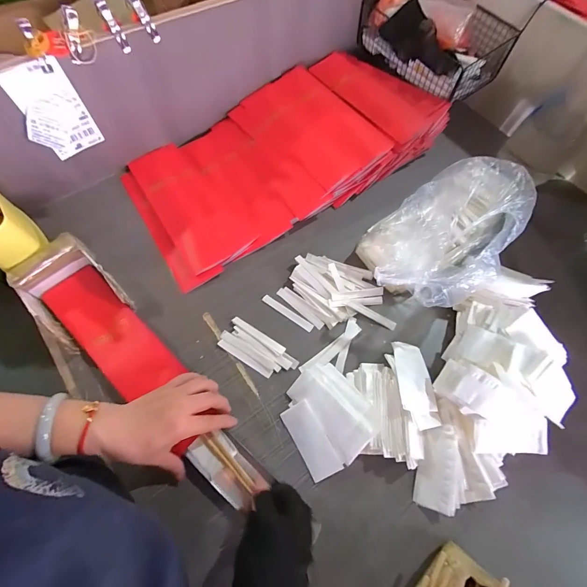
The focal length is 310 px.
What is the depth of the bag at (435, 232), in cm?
47.9
